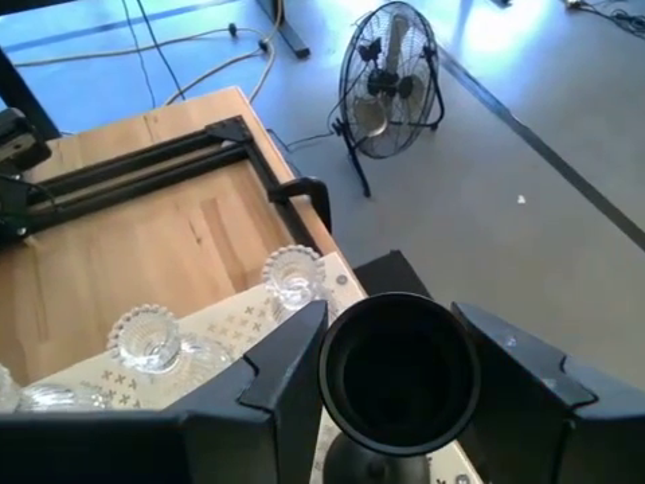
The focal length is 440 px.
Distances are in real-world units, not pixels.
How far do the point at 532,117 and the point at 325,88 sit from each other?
3.400ft

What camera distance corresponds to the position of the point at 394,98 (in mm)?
1690

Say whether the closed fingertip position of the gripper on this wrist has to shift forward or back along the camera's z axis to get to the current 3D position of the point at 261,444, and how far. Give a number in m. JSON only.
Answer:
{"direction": "back", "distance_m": 0.054}

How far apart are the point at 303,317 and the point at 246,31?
2.824m

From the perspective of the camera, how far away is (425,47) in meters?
1.697

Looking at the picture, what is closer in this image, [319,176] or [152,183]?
[152,183]

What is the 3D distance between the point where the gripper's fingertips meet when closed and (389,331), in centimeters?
1.4

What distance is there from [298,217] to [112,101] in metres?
2.060

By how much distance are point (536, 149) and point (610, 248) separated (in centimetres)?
55.7

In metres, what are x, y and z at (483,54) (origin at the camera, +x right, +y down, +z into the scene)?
(0.891, -1.039, 2.324)

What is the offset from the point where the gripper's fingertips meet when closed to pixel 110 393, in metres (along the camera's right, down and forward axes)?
(-0.171, 0.090, 0.213)

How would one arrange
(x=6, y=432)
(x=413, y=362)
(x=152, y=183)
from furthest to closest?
(x=152, y=183) → (x=413, y=362) → (x=6, y=432)

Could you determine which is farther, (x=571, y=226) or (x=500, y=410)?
(x=571, y=226)

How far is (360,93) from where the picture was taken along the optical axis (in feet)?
5.317

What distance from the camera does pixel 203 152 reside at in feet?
2.221

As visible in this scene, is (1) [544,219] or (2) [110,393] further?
(1) [544,219]

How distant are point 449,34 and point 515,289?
5.527 ft

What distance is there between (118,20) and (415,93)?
2.017 metres

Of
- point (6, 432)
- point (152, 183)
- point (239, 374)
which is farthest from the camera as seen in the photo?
point (152, 183)

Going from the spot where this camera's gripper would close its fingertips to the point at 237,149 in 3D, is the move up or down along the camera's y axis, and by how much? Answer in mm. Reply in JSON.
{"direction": "up", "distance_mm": 160}

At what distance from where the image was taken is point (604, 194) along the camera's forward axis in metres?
1.704

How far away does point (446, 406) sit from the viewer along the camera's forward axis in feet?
0.285

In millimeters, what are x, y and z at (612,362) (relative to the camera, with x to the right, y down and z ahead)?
(929, 386, 1309)

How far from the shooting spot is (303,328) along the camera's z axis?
8.6cm

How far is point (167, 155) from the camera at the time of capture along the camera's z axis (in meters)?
0.675

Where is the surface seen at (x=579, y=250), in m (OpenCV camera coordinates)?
(0.971, 0.033, 1.554)

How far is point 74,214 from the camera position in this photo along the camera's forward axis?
62.4 centimetres
